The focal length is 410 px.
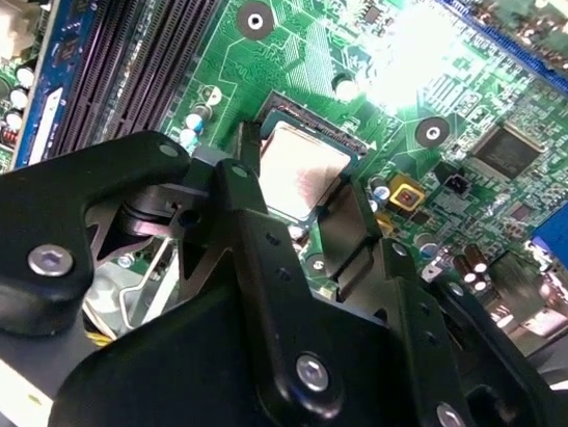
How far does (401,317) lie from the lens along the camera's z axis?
0.313 ft

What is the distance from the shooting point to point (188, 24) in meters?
0.128

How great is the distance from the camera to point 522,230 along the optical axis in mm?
178

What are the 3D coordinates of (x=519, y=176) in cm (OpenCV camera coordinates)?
(9.2, -1.5, 16.3)

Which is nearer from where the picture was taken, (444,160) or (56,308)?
(56,308)

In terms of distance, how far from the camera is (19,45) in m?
0.119

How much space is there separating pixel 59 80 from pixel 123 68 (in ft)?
0.072

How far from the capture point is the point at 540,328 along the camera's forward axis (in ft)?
0.539

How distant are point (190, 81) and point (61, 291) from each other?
0.098 metres

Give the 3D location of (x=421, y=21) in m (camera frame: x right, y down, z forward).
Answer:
(0.044, -0.062, 0.131)

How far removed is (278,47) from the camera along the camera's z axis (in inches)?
5.31

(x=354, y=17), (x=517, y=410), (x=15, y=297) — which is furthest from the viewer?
(x=354, y=17)

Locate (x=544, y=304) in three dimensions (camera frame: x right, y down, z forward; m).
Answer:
(0.098, 0.034, 0.158)

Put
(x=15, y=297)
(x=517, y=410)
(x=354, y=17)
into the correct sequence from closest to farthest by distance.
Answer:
(x=15, y=297), (x=517, y=410), (x=354, y=17)

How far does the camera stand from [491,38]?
12.8cm

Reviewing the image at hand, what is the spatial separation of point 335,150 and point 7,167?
0.428 feet

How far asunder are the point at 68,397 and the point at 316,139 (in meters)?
0.112

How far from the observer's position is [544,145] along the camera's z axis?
6.13 inches

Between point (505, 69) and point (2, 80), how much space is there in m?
0.174

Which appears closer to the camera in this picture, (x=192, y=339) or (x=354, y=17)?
(x=192, y=339)

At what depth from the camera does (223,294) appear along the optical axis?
8.1 centimetres

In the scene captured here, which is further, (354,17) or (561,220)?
(561,220)

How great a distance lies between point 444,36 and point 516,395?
0.106m
